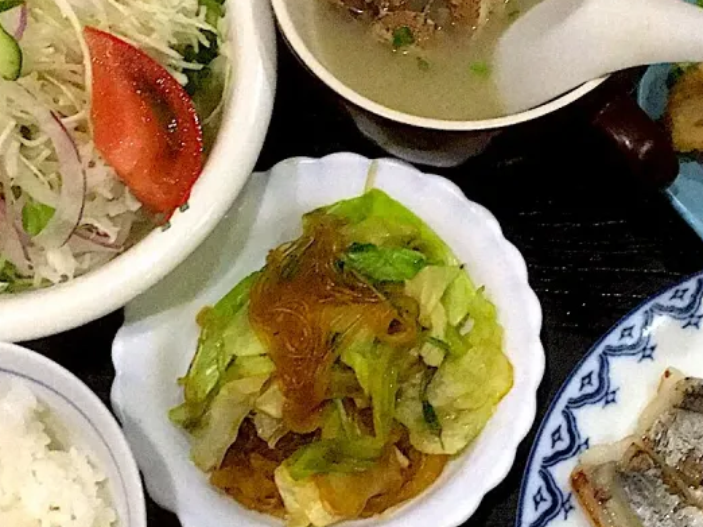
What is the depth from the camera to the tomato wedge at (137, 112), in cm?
37.1
